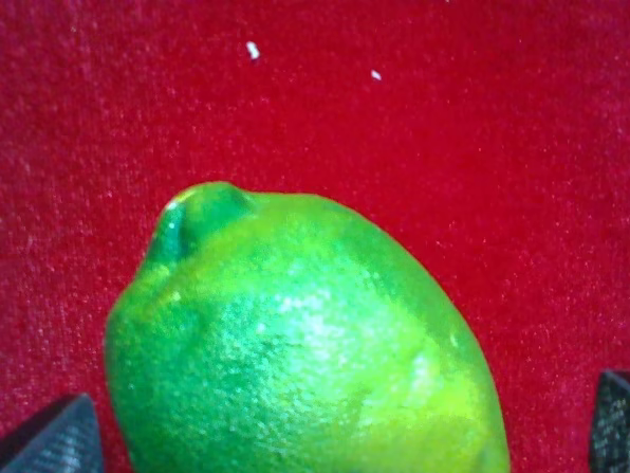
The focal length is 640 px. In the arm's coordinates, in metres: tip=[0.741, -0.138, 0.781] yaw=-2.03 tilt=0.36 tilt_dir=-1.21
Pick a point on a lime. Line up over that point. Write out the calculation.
Lime: at (302, 356)
Where the gripper would land: (354, 415)
Error right in the image ≈ -0.016 m
Error up in the image ≈ 0.019 m
Image right, in the arm's axes = (cos(yaw), sin(yaw)) = (cos(-2.03), sin(-2.03)) = (-0.443, -0.896)
Image up, in the arm's axes = (-sin(yaw), cos(yaw)) = (0.896, -0.443)
Move = error right × image right + error up × image up = -0.016 × (-0.443, -0.896) + 0.019 × (0.896, -0.443) = (0.024, 0.006) m
Target = tip + move = (0.741, -0.138) + (0.024, 0.006) = (0.765, -0.132) m
Length of the move = √(0.024² + 0.006²) = 0.025 m
Lined up to begin with (within 0.02 m)? 0.025 ≥ 0.02, so no
